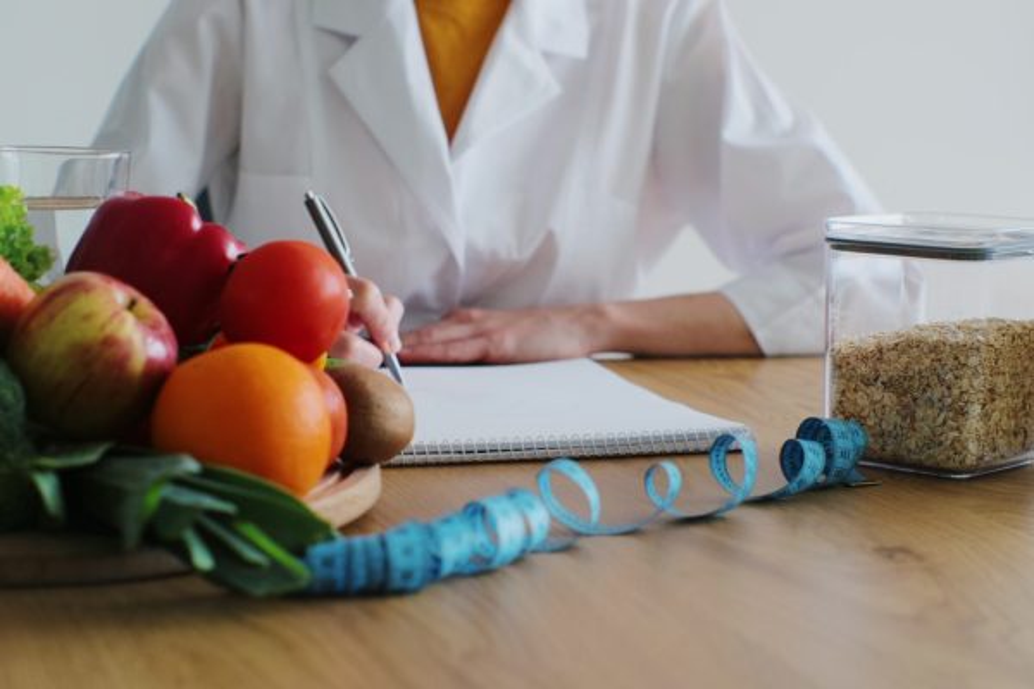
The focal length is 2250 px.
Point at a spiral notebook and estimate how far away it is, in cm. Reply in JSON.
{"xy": [547, 414], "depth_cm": 138.1}
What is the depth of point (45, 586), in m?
1.010
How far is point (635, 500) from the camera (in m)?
1.184
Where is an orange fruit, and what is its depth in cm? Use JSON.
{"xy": [247, 414], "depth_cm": 102.3}
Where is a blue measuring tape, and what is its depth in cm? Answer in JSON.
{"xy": [538, 512], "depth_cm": 107.2}
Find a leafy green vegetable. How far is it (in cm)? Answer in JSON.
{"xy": [204, 517], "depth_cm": 97.1}
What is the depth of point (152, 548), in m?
1.011
